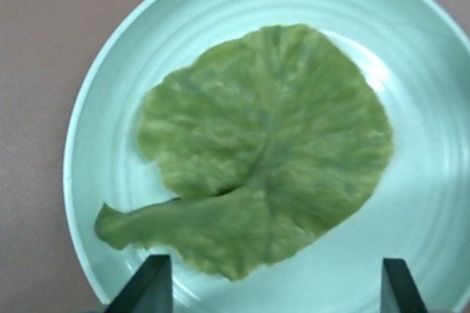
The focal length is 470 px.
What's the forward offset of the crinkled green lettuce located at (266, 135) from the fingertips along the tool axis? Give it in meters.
0.060 m

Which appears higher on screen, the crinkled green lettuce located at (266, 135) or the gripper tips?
The crinkled green lettuce located at (266, 135)

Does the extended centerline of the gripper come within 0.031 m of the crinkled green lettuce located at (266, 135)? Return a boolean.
False

